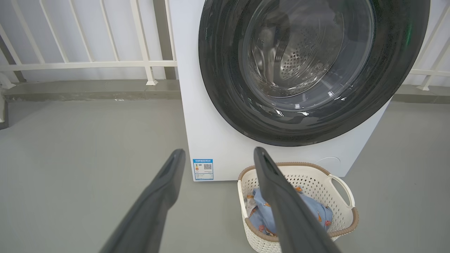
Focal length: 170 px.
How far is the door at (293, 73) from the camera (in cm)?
38.5
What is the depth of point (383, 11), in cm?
32.8
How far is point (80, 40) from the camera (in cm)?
104.1
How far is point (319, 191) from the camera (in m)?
0.53
